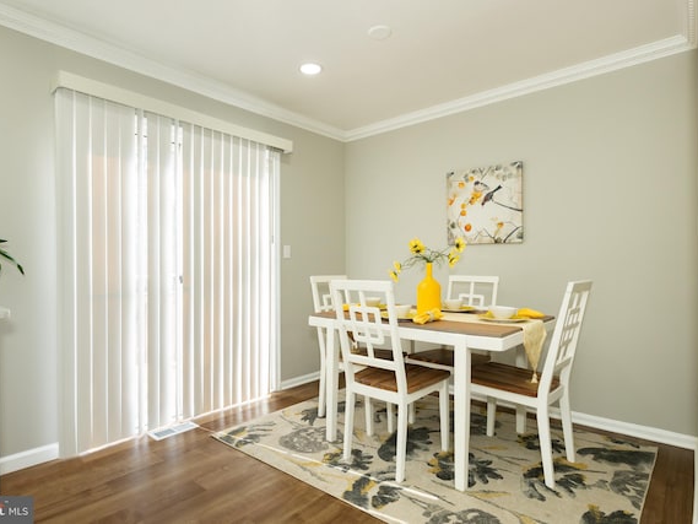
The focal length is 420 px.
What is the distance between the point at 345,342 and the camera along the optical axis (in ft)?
8.11

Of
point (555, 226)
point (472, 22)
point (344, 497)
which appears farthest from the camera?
point (555, 226)

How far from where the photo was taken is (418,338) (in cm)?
226

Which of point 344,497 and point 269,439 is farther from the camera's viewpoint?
point 269,439

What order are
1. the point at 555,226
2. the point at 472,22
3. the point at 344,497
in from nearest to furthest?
the point at 344,497, the point at 472,22, the point at 555,226

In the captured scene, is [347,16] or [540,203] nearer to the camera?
[347,16]

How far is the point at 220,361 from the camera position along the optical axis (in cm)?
328

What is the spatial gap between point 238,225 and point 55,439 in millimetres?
1854

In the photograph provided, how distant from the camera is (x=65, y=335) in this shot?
95.7 inches

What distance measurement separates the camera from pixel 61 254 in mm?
2423

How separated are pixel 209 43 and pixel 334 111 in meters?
1.43

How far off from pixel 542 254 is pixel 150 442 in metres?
3.04

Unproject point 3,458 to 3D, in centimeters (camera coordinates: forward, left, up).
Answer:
(227, 189, -107)

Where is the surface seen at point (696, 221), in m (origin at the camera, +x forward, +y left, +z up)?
(2.64, -2.14, 0.25)

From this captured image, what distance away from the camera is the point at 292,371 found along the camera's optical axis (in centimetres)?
393

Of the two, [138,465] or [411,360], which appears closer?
[138,465]

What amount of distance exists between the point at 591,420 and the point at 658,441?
378 millimetres

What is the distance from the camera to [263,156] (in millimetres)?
3643

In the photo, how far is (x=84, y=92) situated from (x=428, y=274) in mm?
2364

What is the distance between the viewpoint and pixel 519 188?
3.30 metres

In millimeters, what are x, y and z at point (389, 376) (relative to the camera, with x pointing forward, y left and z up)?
(2466, -235, -666)

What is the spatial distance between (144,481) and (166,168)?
1966mm

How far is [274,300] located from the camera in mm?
3740
